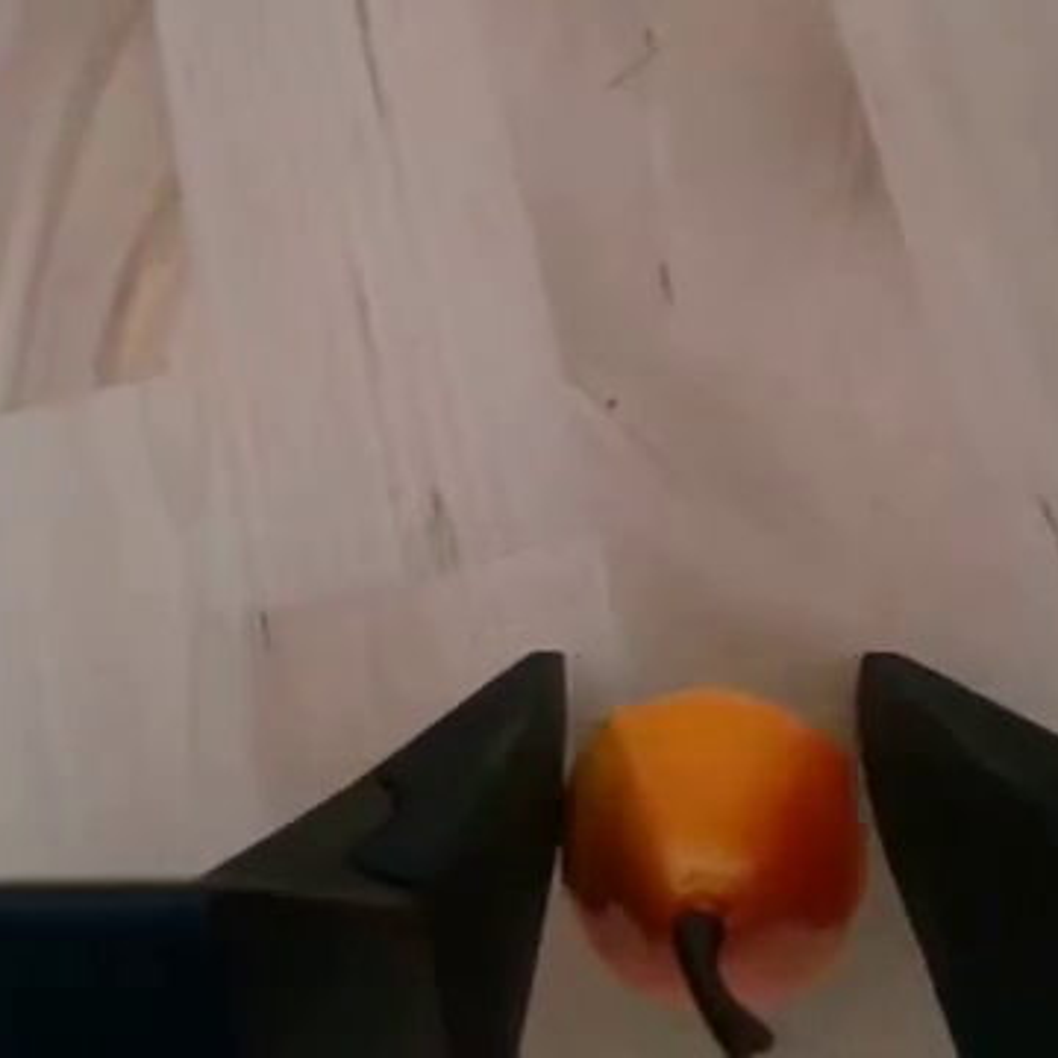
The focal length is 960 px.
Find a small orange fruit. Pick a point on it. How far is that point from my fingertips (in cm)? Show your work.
Where the fingertips would meet: at (719, 704), depth: about 11.0 cm
Small orange fruit: at (712, 836), depth: about 8.7 cm
Forward = object depth - fingertip depth = 8.7 - 11.0 = -2.3 cm
Right of the fingertips: about -0.3 cm
Down from the fingertips: about 0.8 cm
Distance = sqrt(forward^2 + right^2 + down^2) = sqrt((-2.3)^2 + (-0.3)^2 + 0.8^2) = 2.5 cm
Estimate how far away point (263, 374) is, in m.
0.120
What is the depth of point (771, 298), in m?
0.118
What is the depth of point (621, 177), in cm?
12.2
